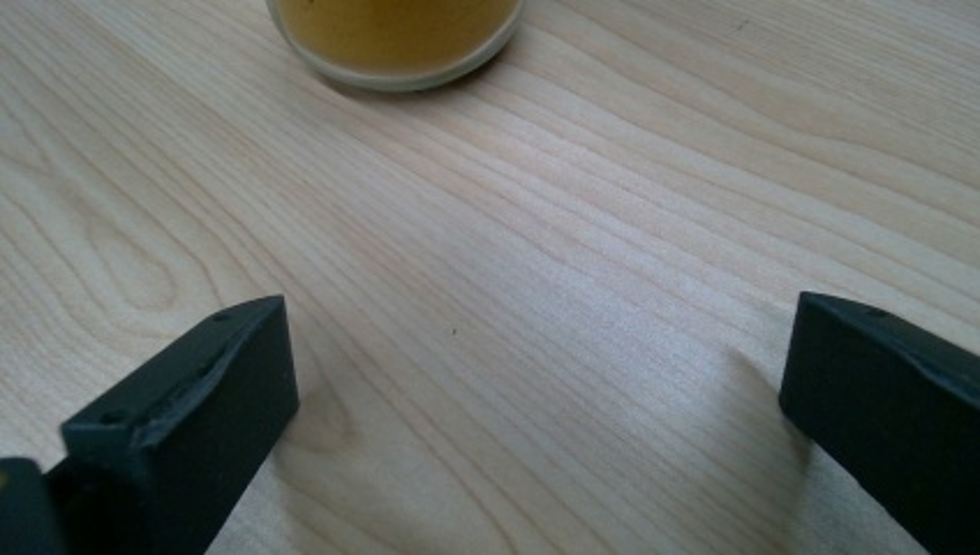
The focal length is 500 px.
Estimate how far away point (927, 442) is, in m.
0.061
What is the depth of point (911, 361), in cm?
6.2
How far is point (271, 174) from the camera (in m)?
0.115
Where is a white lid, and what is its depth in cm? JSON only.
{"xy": [394, 35], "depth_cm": 10.4}
